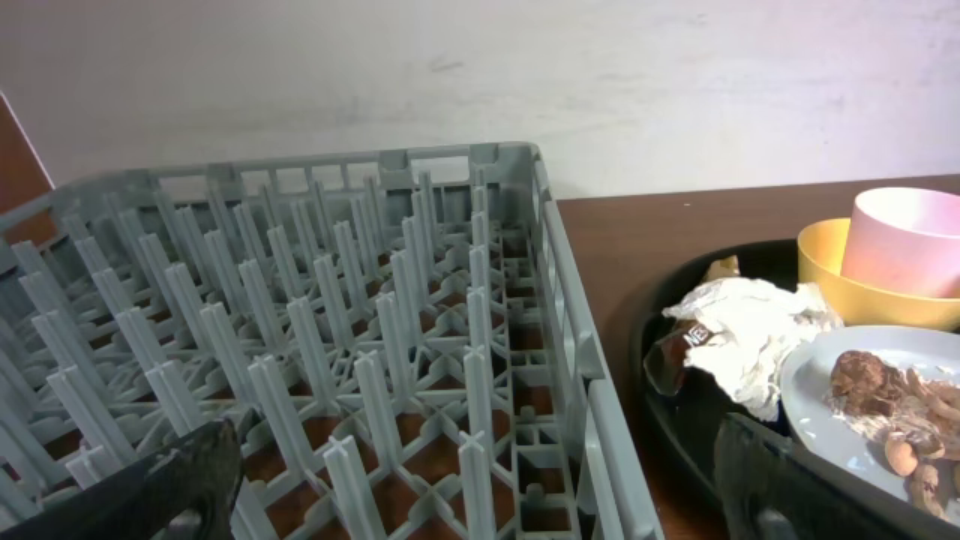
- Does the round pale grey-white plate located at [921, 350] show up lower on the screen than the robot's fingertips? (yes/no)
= No
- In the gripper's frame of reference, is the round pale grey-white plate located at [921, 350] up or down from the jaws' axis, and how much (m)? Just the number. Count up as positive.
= -0.116
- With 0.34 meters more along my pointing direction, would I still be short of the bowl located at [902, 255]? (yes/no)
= No
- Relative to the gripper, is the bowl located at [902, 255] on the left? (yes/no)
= No
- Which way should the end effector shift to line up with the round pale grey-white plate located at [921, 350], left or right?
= right
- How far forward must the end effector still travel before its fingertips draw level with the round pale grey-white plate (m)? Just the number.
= 0.195
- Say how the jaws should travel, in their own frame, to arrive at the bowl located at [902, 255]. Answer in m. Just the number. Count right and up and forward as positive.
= 0.282, -0.059, 0.224
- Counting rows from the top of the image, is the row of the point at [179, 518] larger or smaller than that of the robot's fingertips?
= Larger
